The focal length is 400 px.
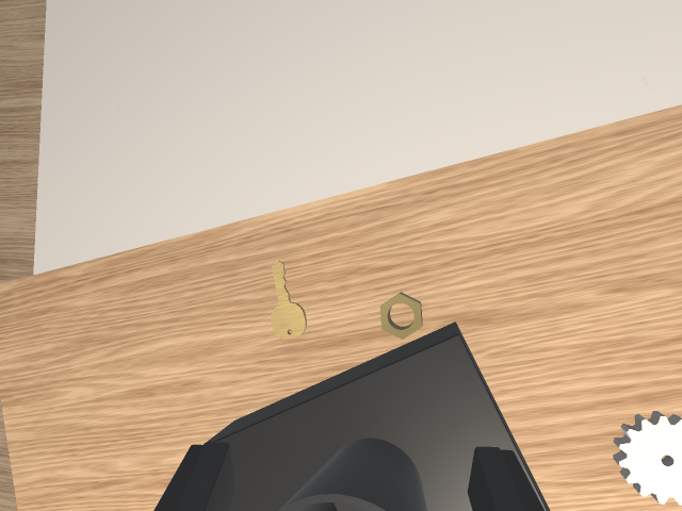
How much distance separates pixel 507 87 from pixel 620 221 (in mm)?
109

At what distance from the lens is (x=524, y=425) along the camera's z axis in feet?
0.80

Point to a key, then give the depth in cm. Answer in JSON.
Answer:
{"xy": [286, 309], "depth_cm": 28.1}

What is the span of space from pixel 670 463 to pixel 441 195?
20.4 centimetres

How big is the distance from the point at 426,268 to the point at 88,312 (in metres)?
0.27

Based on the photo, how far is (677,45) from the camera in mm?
229

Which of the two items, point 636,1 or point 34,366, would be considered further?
point 34,366

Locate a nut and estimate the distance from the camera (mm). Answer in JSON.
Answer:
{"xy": [394, 327], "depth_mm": 254}

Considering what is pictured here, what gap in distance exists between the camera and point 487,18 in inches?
10.08

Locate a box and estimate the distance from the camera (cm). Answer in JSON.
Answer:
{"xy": [379, 402], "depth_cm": 22.2}

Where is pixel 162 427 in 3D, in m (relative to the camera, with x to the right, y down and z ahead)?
(-0.135, 0.131, 0.307)

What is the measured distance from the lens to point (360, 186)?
274 mm

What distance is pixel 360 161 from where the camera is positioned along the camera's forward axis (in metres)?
0.28

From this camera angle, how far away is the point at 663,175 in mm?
229

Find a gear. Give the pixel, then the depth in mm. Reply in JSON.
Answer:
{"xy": [677, 463], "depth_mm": 217}

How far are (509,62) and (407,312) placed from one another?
17.6 centimetres

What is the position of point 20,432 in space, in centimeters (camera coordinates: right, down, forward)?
(-26.4, 14.7, 33.9)

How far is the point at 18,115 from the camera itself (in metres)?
1.56

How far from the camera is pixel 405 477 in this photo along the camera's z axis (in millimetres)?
185
